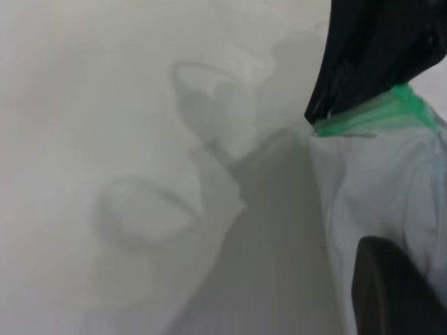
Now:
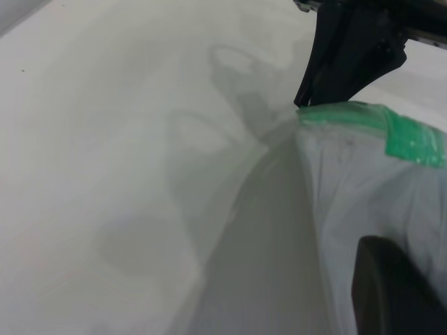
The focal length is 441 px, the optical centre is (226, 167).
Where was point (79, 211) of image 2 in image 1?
[48, 201]
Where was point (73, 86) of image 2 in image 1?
[39, 66]
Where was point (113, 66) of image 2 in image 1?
[82, 42]
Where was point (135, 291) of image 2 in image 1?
[110, 284]
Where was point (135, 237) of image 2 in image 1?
[109, 226]
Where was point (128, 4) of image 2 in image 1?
out of view
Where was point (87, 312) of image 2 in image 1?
[58, 309]
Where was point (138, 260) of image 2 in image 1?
[112, 251]
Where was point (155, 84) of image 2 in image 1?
[128, 61]
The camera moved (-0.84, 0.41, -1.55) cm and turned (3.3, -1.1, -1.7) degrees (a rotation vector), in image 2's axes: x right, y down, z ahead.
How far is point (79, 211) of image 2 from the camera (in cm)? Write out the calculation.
Same point in image 1: (48, 201)
Lens distortion: small
Without the rotation = (48, 201) rotated by (-3.3, 1.1, 1.7) degrees = (55, 221)
Parallax in x = 55 - 79 = -24 px
Pixels from centre = 55 - 226 = -171 px
Depth = (focal length * move right - pixels from centre * move ahead) / parallax = (441 * (-0.84) - (-171) * (-1.55)) / (-24) = (-370.44 - 265.05) / (-24) = -635.49 / (-24) = 26.5 cm
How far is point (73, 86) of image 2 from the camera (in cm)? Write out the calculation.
Same point in image 1: (39, 66)
Lens distortion: small
Without the rotation = (39, 66) rotated by (-3.3, 1.1, 1.7) degrees = (54, 88)
Parallax in x = 54 - 73 = -19 px
Pixels from centre = 54 - 226 = -172 px
Depth = (focal length * move right - pixels from centre * move ahead) / parallax = (441 * (-0.84) - (-172) * (-1.55)) / (-19) = (-370.44 - 266.6) / (-19) = -637.04 / (-19) = 33.5 cm
